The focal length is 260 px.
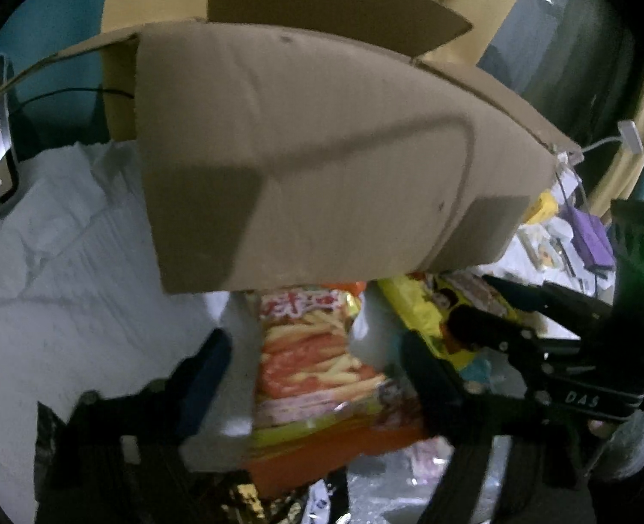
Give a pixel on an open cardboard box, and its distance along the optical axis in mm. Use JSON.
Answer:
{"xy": [316, 160], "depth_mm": 80}

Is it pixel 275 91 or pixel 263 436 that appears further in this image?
pixel 263 436

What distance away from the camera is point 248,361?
0.124 metres

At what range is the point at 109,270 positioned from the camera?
4.92 inches

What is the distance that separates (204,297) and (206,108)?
0.353 feet

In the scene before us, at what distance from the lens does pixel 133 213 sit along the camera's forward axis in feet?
0.508

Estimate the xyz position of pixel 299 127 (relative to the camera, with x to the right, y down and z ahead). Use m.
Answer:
(-0.006, -0.039, 0.070)

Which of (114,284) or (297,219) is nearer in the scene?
(297,219)

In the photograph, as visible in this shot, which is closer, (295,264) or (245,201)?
(245,201)

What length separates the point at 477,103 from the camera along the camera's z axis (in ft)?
0.269

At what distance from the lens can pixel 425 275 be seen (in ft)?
0.526

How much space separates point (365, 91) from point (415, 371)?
10.4 centimetres

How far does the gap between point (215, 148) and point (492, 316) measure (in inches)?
6.02

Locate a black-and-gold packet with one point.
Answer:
(247, 507)

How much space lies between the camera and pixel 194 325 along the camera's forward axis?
0.126 metres

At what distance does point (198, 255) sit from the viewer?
90 mm

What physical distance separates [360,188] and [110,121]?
11.99 inches

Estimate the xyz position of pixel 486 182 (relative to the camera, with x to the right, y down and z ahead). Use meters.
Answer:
(0.088, -0.042, 0.115)

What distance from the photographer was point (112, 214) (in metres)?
0.147
